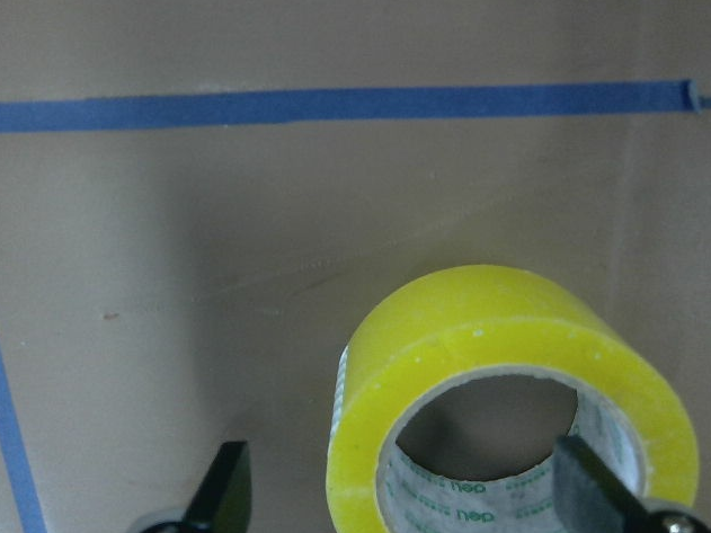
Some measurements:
the point at (243, 97) depth estimate (cm): 17
far object the point at (592, 461) vs the point at (291, 124): point at (291, 124)
nearer the camera, the point at (577, 355) or the point at (440, 426): point at (577, 355)
